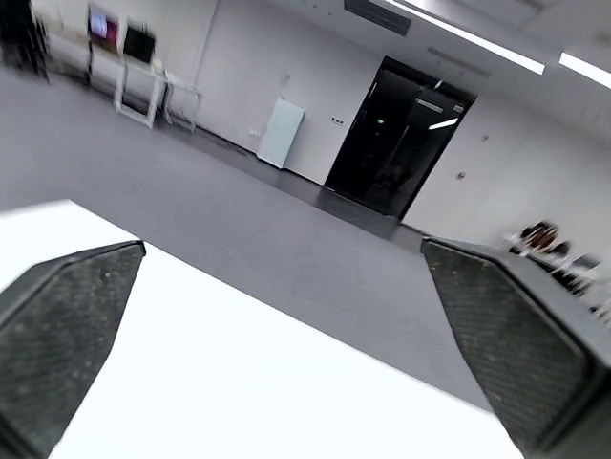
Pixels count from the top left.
**Question:** Depth estimate for pixel (530, 269), please. (in mm)
**Answer:** It's roughly 65 mm from the lens.

**Question:** Pixel (347, 392) — depth in mm?
**Answer:** 365 mm or so.

**Question:** How far is pixel (268, 354) from me, looking through this camera in mm?
**Answer:** Pixel (268, 354) sits about 378 mm away.

**Question:** Can you measure pixel (88, 320) to pixel (518, 445) in mm?
**Answer:** My estimate is 102 mm.

**Question:** please estimate depth for pixel (518, 445)
(in mm)
**Answer:** Close to 61 mm.

**Question:** What is the range offset of pixel (172, 404) behind pixel (88, 320) in mm?
**Answer:** It's 206 mm farther away.

